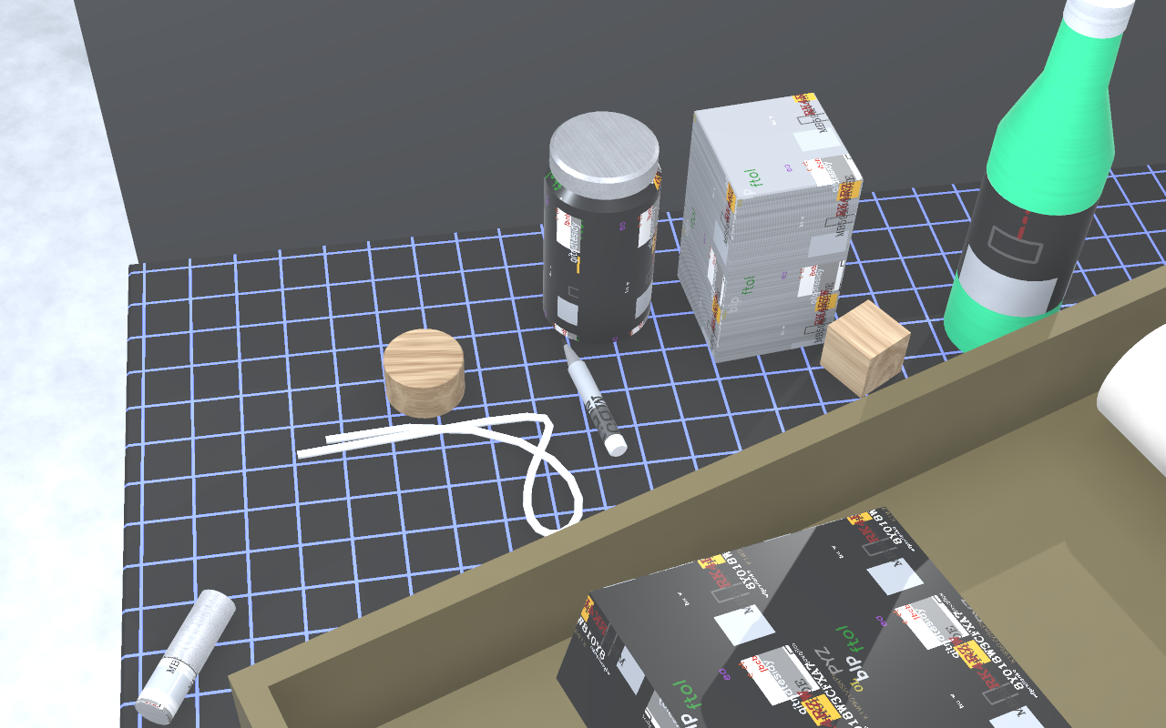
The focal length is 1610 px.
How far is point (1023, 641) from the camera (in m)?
0.780
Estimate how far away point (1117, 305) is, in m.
0.834
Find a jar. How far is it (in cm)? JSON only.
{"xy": [600, 227], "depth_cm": 83.3}
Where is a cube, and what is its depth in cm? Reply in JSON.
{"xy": [864, 348], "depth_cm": 86.7}
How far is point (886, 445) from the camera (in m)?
0.806
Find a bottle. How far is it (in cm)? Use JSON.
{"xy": [1040, 184], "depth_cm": 80.7}
